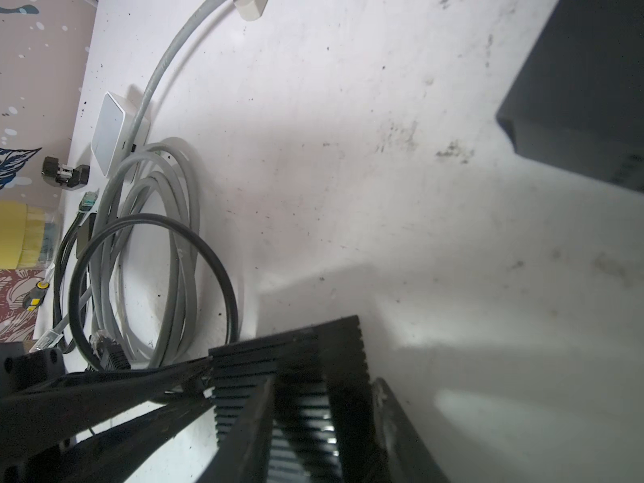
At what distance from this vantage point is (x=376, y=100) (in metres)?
0.11

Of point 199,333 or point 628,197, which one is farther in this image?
point 199,333

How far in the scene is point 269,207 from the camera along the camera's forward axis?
15.0 centimetres

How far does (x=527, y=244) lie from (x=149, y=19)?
427 mm

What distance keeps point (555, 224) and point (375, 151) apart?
2.54 inches

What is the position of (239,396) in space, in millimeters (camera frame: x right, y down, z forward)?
(-33, 58, 109)

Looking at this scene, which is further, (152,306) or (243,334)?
(152,306)

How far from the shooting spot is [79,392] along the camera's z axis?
11.3 centimetres

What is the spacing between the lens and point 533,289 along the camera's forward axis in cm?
7.7

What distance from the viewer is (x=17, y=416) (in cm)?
10.1

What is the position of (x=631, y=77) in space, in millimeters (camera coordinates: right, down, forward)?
(61, -30, 52)

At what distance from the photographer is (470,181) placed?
0.294ft

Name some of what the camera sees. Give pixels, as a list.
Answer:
- coiled grey cable (147, 250)

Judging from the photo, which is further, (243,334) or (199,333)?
(199,333)

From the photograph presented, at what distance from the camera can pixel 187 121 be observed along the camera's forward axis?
8.76 inches

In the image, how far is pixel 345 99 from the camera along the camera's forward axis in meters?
0.12

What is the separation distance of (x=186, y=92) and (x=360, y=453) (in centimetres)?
26.5

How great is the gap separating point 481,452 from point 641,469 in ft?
0.11
